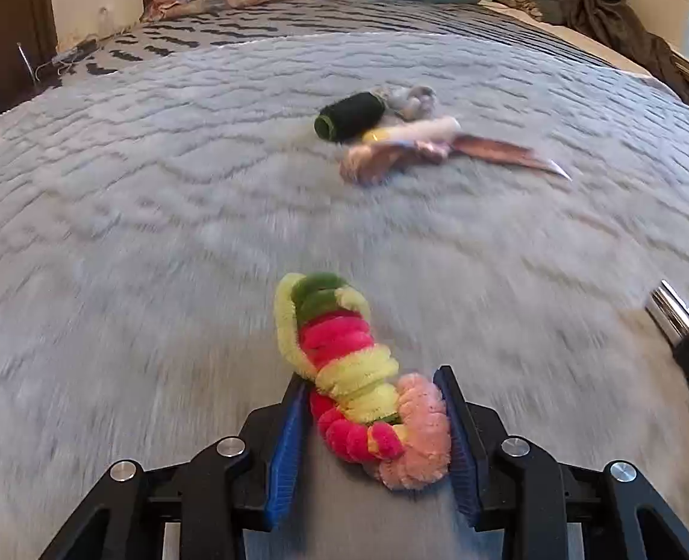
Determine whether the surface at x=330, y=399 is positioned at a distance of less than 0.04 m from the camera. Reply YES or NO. NO
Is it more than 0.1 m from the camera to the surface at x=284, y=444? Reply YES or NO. NO
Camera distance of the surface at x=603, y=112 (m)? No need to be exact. 0.32 m
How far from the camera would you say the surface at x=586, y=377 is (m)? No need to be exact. 0.12 m
